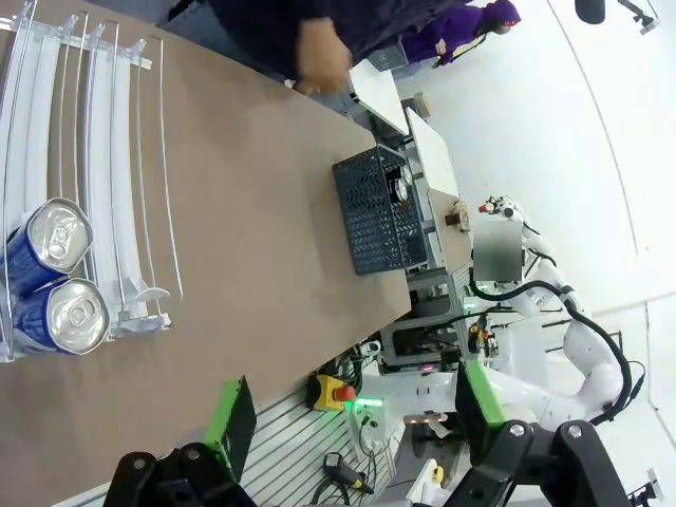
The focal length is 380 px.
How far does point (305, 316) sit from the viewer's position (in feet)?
2.281

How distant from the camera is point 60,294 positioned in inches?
7.97

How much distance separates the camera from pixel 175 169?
48.0cm

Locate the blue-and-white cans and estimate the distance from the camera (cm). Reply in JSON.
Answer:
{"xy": [76, 315], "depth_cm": 21.1}

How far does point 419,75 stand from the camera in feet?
13.167

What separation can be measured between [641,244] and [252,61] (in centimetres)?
399.5

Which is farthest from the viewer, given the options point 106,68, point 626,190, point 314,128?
point 626,190

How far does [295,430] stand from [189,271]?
49.2cm

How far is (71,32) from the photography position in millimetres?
321

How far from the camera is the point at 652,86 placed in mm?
2797

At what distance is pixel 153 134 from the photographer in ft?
1.475

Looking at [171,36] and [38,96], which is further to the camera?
[171,36]

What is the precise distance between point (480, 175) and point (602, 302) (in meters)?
1.886

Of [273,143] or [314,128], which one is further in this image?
[314,128]

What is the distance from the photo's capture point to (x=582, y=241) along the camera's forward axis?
338.5cm

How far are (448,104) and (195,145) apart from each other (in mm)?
4040

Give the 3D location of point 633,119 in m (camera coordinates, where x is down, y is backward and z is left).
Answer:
(-1.608, -2.981, -3.030)

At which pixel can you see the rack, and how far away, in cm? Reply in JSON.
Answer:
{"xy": [100, 190], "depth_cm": 36.7}

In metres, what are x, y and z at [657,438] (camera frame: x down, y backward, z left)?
(1.582, -2.499, -2.968)
